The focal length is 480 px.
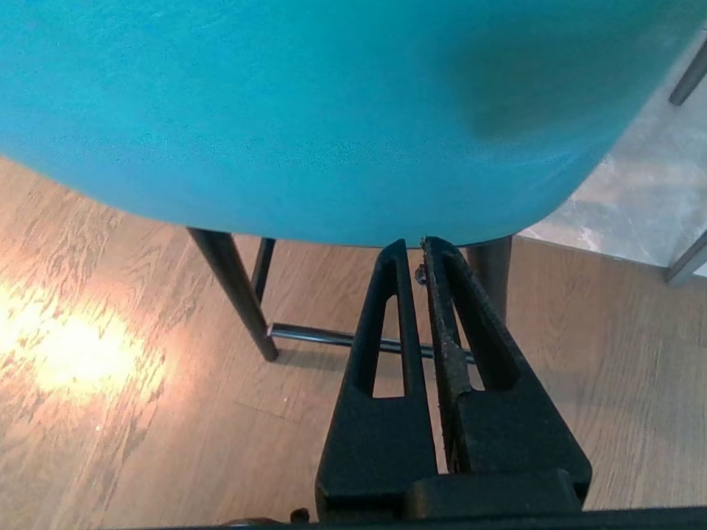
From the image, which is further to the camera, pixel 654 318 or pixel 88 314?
pixel 88 314

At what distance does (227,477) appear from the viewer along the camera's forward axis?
0.81m

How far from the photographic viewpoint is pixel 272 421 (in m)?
0.83

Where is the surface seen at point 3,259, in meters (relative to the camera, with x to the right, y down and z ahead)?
(-0.759, -0.012, 1.070)

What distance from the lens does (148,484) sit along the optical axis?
0.82 meters

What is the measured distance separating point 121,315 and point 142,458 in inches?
11.16

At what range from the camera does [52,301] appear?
1004 mm

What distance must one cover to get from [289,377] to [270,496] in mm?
194

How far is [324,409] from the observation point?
0.82 metres

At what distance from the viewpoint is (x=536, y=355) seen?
0.80m

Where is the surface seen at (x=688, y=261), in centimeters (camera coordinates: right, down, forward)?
(54.9, -0.5, 74.1)

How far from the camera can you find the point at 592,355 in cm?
78.9

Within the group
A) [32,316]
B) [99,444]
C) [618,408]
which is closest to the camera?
[618,408]

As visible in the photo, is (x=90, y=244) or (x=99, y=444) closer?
(x=99, y=444)

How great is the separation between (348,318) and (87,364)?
1.676ft

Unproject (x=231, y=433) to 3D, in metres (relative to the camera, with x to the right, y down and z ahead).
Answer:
(-0.211, 0.293, 0.836)

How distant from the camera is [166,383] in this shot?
35.19 inches

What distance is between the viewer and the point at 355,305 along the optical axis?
0.89 metres

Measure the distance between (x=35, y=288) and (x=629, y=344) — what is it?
116.5cm

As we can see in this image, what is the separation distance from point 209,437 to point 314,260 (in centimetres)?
37.2

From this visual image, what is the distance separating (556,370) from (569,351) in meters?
0.04

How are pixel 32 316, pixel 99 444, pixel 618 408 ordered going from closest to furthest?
pixel 618 408 < pixel 99 444 < pixel 32 316

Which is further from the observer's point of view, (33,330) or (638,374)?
(33,330)
